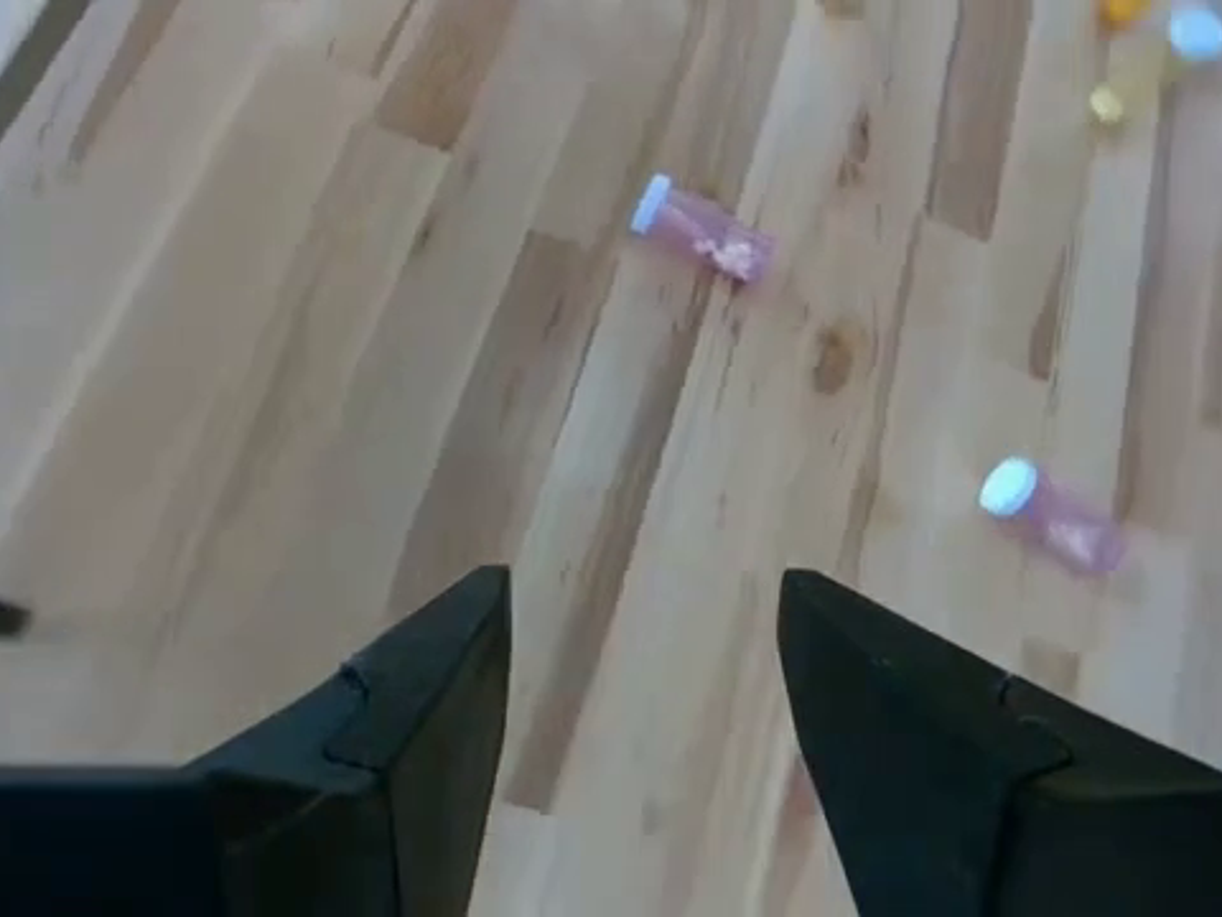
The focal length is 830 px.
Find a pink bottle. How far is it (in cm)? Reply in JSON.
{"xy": [686, 220], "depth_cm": 37.8}
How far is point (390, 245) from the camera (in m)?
0.35
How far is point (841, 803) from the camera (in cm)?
8.8
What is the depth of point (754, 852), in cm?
32.6
